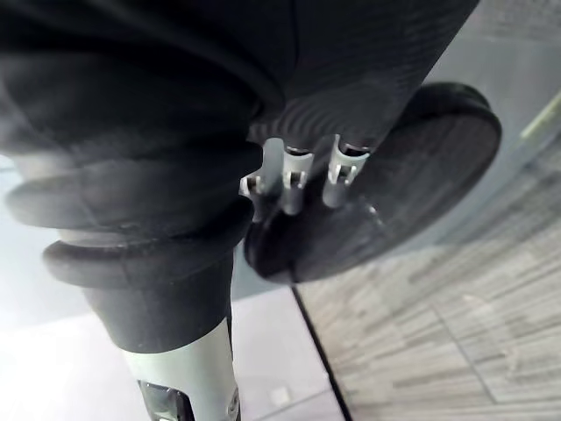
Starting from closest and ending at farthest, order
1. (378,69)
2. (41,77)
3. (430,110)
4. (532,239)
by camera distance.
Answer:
1. (41,77)
2. (378,69)
3. (430,110)
4. (532,239)

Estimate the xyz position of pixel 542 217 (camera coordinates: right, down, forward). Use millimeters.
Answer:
(581, -9, 566)

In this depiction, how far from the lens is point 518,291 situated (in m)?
0.641

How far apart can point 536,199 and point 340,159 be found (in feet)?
2.277

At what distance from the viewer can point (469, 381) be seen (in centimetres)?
82.2

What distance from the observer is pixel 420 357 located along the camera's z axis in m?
0.994

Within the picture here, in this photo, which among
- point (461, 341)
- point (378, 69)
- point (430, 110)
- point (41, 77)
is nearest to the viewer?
point (41, 77)

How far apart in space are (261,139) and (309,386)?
1695mm

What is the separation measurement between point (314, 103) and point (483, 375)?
1.047 metres

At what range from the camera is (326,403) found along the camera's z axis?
1449 millimetres

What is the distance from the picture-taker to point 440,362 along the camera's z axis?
2.991 feet

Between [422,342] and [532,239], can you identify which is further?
[422,342]

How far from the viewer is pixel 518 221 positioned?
0.610 m

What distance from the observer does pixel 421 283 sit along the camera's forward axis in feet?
3.009

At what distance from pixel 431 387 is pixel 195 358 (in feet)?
4.029

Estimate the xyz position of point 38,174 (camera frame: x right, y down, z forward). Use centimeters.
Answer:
(-4.2, -0.8, 4.7)

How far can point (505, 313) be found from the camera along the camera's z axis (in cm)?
68.1

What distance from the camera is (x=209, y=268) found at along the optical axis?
0.069m

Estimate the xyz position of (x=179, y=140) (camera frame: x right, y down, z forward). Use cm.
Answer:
(-1.8, -1.6, 5.1)

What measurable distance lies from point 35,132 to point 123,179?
1.4cm

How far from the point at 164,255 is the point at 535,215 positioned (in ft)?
2.602

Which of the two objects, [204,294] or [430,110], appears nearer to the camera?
[204,294]

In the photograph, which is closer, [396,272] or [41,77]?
[41,77]
